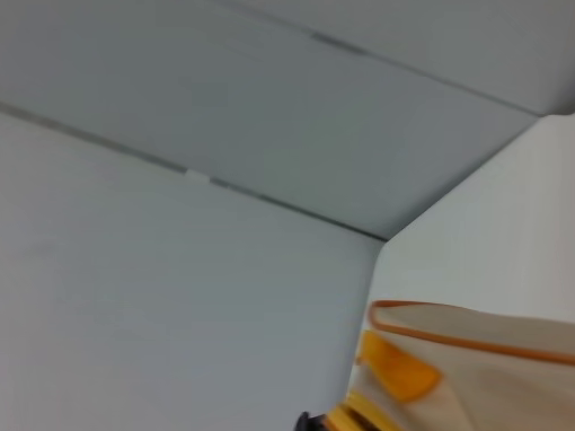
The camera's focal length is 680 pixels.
Check whether the distance from the camera to the point at x=348, y=272 is below 420 mm.
Options: No | Yes
No
Relative to the camera, is the point at x=208, y=160 nearer than the point at x=254, y=7?
Options: Yes | No
No
From the point at x=254, y=7, how far is the point at x=208, y=160?
Options: 340 mm | 738 mm | 156 mm | 1603 mm
340 mm
How far is the point at x=21, y=42 from where the picture was taken?
Options: 1088 mm | 728 mm
728 mm
How far does the point at x=555, y=307 sit from the point at x=557, y=178?
Options: 472 mm | 55 mm | 230 mm | 112 mm
112 mm
Which one is closer to the lens, the point at x=262, y=232 or the point at x=555, y=307, in this image?
Options: the point at x=262, y=232 | the point at x=555, y=307
the point at x=555, y=307
How far do you reckon the point at x=348, y=272 is from the point at x=262, y=232?
Options: 64 mm | 132 mm
132 mm
